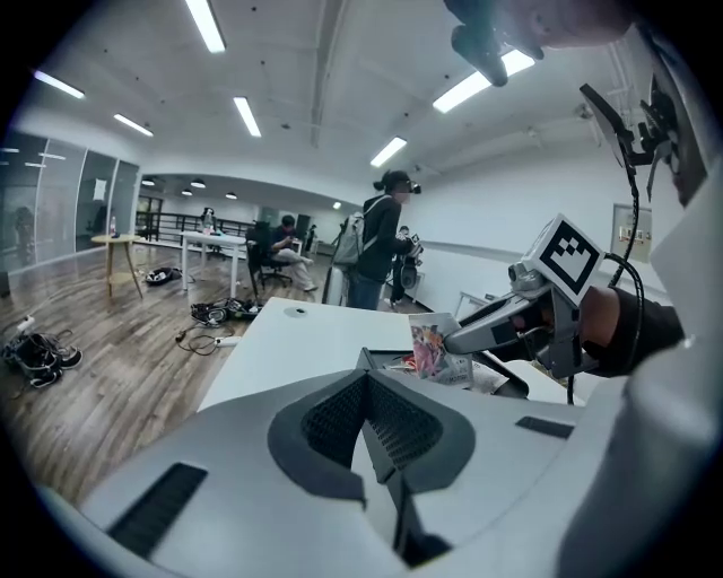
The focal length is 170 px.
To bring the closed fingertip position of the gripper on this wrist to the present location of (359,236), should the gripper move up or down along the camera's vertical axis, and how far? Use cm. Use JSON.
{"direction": "up", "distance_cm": 40.6}

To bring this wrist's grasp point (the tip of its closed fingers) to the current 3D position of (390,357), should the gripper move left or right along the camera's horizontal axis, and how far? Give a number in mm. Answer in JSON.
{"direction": "right", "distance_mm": 30}

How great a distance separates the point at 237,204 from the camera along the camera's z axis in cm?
367.2

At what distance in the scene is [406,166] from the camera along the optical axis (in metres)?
3.523

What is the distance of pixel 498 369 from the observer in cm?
23.3

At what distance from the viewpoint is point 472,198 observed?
8.337ft

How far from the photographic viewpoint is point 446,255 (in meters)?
3.102

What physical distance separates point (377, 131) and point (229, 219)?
4168 millimetres

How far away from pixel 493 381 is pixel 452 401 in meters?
0.204

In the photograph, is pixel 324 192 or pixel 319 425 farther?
pixel 324 192

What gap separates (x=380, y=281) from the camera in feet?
3.820

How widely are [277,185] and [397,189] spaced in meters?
3.852

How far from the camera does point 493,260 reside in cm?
222.2

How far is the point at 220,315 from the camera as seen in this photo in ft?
4.586

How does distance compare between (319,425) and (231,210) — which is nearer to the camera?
(319,425)

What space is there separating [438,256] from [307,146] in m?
4.016

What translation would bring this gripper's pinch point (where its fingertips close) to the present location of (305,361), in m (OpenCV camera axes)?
(-0.110, 0.079, 0.171)

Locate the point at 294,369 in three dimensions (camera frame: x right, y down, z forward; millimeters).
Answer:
(-113, 136, 254)

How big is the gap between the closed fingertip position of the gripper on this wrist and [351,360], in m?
0.228

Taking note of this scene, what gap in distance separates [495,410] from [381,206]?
3.797 ft

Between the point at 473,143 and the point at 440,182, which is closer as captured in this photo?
the point at 473,143

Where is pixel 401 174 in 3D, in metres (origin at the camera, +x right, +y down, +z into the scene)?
(0.274, -0.810, 1.078)

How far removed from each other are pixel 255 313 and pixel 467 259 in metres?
3.183

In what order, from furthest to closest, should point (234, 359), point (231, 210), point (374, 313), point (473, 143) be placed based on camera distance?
1. point (231, 210)
2. point (473, 143)
3. point (374, 313)
4. point (234, 359)

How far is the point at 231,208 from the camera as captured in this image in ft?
11.901

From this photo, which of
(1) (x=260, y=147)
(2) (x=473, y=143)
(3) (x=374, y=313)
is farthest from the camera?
(1) (x=260, y=147)

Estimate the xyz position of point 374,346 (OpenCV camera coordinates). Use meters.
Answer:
(0.026, 0.137, 0.385)
